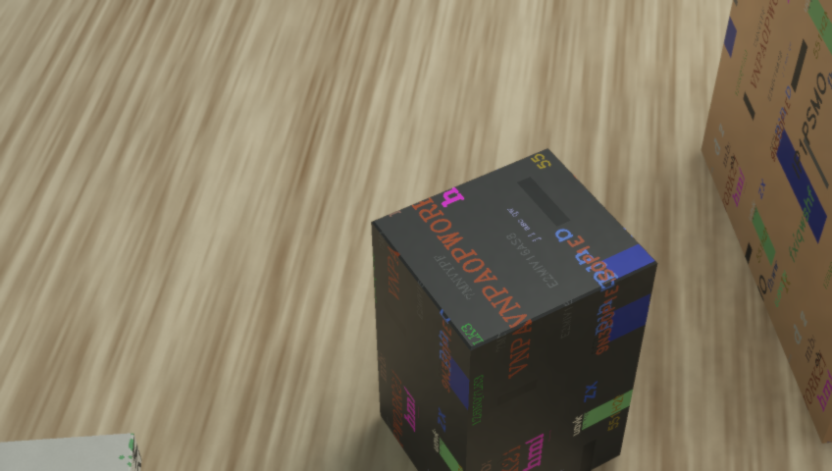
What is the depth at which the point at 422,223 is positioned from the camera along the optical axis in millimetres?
449

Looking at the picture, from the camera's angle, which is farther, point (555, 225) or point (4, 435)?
point (4, 435)

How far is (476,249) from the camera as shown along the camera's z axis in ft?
1.446

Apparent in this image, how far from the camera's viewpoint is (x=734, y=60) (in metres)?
0.584

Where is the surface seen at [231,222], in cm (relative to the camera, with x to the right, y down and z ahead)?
(-8.9, -0.6, 61.5)

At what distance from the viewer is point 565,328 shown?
433mm

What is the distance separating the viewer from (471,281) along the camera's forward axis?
1.413ft

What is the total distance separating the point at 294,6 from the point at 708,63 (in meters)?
0.234

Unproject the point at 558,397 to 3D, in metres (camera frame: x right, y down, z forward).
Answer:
(0.052, 0.059, 0.463)

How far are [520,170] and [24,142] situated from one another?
30.4 centimetres

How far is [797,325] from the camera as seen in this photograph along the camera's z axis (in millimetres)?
540

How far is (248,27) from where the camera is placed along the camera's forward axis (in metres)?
0.718

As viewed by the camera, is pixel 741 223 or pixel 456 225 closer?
pixel 456 225

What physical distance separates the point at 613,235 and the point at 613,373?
58 mm

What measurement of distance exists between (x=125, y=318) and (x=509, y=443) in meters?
0.201

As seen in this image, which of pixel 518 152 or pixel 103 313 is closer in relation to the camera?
pixel 103 313

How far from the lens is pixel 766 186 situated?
55.9 cm
